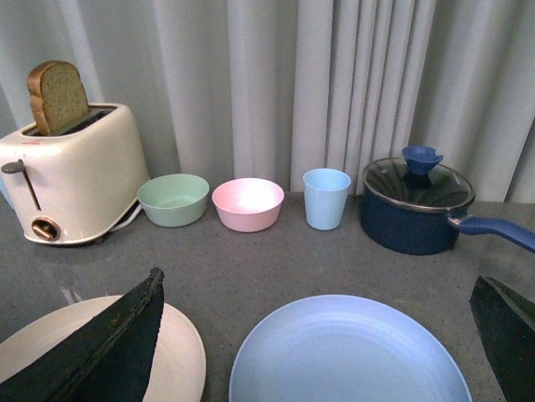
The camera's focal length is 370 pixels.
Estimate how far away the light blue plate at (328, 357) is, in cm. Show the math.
Physical size ≈ 21.5 cm
Edges: (236, 358), (451, 358)
Size in the image = 451 - 236 = 215 px
Distance = focal length · physical size / size in the image = 370 · 21.5 / 215 = 37.0 cm
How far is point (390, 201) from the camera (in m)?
0.53
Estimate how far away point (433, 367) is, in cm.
37.6
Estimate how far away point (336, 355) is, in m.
0.40
